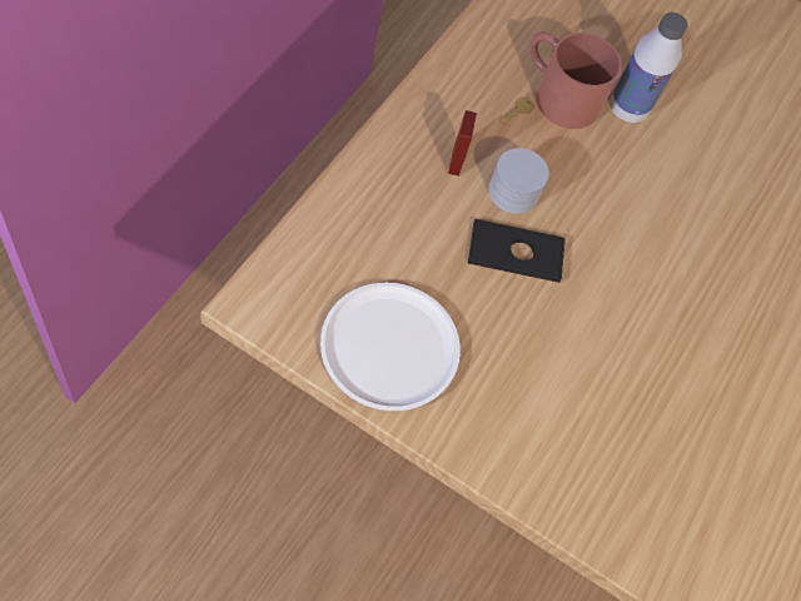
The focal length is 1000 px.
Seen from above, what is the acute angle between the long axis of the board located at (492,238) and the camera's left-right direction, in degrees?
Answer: 9
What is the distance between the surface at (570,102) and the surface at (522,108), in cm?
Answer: 6.6
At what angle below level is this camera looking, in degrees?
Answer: 61
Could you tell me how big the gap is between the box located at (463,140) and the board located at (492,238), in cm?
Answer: 6.3
